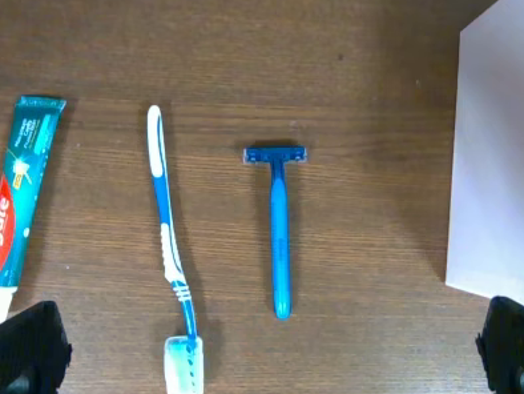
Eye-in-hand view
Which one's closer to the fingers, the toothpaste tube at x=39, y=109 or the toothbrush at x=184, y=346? toothbrush
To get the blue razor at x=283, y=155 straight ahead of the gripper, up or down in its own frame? down
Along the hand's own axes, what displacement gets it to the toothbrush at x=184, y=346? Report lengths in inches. left 2.3, down 5.8 and forward 4.9
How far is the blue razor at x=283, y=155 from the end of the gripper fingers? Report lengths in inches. 8.0
